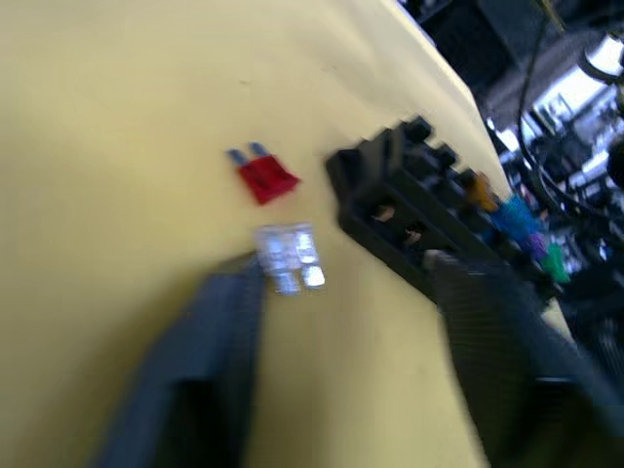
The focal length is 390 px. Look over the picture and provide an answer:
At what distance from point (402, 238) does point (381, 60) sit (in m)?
0.189

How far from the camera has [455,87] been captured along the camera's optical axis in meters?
0.383

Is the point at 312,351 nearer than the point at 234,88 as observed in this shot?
Yes

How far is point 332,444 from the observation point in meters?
0.083

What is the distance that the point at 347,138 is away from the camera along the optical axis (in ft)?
0.559

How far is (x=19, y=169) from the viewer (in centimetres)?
7.1

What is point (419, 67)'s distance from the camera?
0.352 m

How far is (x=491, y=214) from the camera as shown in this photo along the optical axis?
14.4 centimetres

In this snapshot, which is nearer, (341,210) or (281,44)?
(341,210)

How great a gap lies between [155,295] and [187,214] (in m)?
0.023

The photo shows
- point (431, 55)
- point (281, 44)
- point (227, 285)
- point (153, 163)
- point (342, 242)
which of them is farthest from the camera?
point (431, 55)

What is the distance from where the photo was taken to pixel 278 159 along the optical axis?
12.7 cm

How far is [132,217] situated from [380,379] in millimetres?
74

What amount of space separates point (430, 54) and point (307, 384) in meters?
0.392

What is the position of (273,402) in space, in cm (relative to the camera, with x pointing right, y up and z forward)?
(-0.7, -3.6, 7.8)

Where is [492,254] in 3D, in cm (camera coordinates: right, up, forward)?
(6.4, -0.9, 13.2)

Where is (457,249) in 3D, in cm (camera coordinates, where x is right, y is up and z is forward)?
(4.9, -0.7, 12.7)

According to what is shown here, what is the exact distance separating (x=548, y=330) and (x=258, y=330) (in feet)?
0.181

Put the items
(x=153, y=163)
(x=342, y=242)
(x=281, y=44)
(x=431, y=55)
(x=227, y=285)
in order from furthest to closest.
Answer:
1. (x=431, y=55)
2. (x=281, y=44)
3. (x=342, y=242)
4. (x=153, y=163)
5. (x=227, y=285)

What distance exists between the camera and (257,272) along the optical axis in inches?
3.56

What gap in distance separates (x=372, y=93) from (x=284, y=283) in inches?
6.55

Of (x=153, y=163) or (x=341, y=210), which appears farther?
(x=341, y=210)

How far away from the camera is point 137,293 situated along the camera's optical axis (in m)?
0.073
